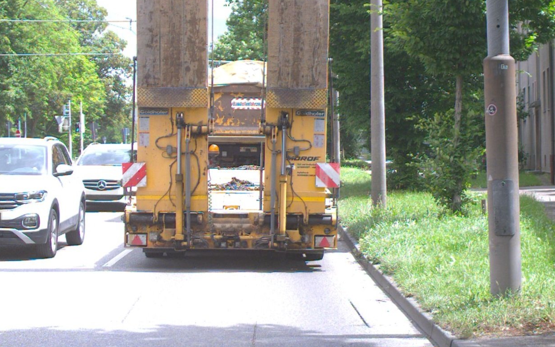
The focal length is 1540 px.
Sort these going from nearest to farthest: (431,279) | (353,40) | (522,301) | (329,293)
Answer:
(522,301)
(431,279)
(329,293)
(353,40)

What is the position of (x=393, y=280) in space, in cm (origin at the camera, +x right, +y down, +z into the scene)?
(126, 115, 1670)

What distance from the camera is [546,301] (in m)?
12.1

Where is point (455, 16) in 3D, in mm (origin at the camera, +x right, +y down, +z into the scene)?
(2539, -2230, 22005)

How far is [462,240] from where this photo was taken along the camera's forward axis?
18.3 meters

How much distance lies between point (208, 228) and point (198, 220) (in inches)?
8.6

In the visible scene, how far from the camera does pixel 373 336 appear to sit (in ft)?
40.3

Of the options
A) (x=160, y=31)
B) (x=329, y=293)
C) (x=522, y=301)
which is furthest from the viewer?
(x=160, y=31)

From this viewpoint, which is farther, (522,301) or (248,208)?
(248,208)

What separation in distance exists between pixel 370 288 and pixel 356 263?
3508 mm

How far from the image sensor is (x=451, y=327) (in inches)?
465

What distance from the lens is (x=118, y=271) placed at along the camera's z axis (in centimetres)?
1789

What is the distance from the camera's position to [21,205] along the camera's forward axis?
63.5ft

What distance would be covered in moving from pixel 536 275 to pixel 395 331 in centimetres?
220

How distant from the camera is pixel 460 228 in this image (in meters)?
19.8

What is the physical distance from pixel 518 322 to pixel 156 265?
832 cm

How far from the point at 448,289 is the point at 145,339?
307 centimetres

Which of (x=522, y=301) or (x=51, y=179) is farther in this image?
(x=51, y=179)

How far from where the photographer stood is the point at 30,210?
756 inches

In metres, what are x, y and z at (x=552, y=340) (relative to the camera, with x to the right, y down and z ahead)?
(1.94, 1.18, 10.91)

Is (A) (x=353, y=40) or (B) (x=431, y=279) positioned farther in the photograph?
(A) (x=353, y=40)

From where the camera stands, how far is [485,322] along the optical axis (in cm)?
1146

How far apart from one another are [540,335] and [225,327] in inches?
112
